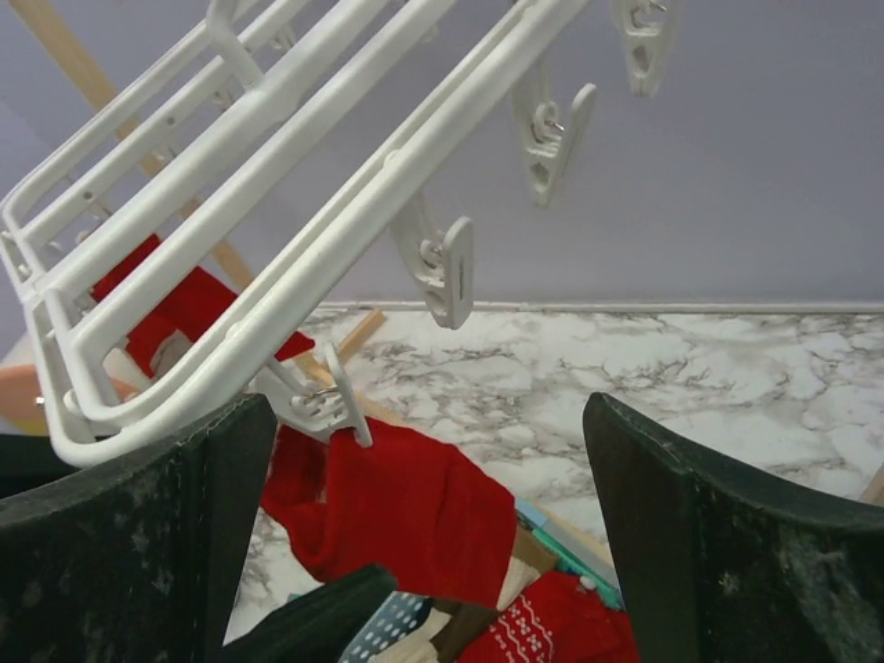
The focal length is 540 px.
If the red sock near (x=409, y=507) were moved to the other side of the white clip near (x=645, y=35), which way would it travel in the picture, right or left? Right
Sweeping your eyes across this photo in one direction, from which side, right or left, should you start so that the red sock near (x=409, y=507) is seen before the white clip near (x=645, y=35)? Left
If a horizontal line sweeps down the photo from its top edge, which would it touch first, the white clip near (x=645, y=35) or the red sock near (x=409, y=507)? The white clip
